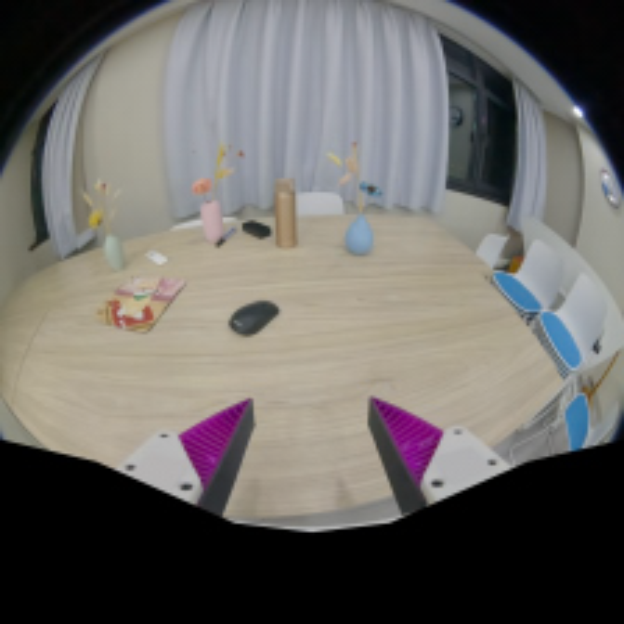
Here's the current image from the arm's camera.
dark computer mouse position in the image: (254, 316)
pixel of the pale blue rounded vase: (357, 238)
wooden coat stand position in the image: not in view
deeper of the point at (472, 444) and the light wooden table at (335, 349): light wooden table at (335, 349)
